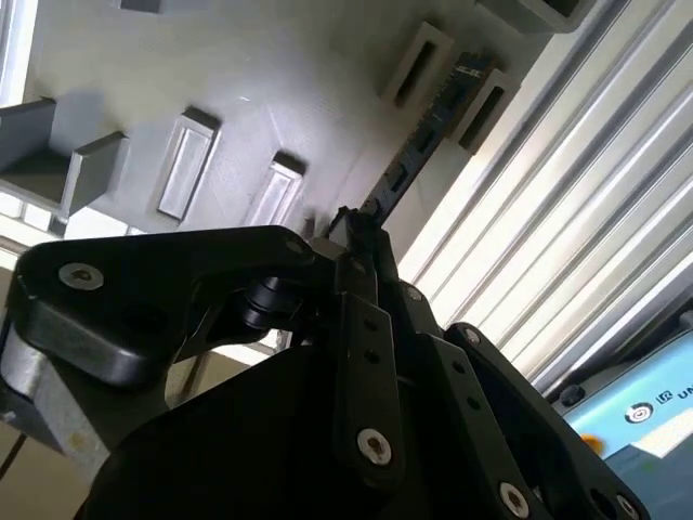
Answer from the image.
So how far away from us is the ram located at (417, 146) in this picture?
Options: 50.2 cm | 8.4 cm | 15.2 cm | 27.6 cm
15.2 cm
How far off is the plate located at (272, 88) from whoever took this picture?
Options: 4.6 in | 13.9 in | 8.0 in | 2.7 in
8.0 in
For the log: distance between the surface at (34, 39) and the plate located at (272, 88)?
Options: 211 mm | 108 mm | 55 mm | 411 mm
108 mm
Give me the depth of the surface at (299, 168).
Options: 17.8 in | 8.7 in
8.7 in
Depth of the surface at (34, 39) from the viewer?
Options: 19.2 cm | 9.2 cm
19.2 cm
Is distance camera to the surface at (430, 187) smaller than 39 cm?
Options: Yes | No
Yes
